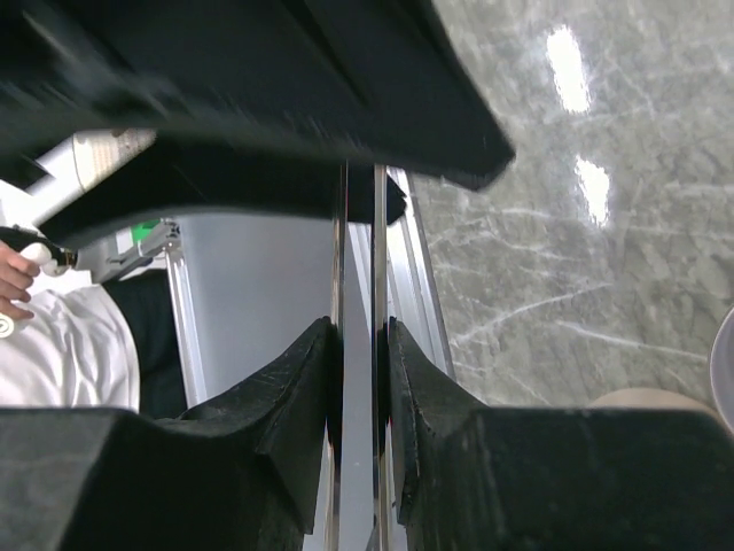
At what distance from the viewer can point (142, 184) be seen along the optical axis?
0.146 metres

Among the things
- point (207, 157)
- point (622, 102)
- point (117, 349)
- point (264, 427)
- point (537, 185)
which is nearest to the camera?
point (264, 427)

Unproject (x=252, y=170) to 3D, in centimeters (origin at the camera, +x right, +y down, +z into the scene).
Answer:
(-4.2, -3.5, 15.6)

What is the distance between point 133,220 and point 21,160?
3.3 centimetres

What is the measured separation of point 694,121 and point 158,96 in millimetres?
317

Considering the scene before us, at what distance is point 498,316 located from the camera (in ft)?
1.235

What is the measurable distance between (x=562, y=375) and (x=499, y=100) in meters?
0.224

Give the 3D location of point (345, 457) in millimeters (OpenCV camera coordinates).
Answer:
(-34, 210, 513)

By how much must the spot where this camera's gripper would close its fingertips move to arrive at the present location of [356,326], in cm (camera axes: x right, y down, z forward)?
(-1.6, 4.0, 34.1)

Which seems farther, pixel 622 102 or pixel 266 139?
pixel 622 102

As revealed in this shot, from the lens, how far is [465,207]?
1.291 ft

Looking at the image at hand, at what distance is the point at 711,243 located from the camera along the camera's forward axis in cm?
27.4

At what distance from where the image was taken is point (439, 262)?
41.4cm

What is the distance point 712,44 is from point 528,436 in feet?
1.113

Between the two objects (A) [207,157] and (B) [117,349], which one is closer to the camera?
(A) [207,157]

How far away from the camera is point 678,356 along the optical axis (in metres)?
0.289

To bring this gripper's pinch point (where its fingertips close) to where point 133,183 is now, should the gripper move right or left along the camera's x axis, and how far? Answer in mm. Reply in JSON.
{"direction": "left", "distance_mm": 74}

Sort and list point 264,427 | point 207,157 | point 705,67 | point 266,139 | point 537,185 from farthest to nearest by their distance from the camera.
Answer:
point 537,185 > point 705,67 > point 207,157 > point 266,139 > point 264,427

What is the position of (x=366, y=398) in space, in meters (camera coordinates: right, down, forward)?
(-0.010, 0.136, 0.485)

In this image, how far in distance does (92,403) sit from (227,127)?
1026 mm

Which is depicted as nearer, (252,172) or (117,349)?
(252,172)

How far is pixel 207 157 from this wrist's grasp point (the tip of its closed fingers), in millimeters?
77

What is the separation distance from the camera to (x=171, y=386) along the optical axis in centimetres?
100.3

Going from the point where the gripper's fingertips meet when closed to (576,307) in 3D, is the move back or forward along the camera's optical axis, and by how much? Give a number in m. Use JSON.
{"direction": "forward", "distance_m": 0.183}

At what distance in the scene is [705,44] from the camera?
0.888 feet

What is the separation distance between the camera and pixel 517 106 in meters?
0.355

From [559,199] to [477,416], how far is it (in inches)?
13.24
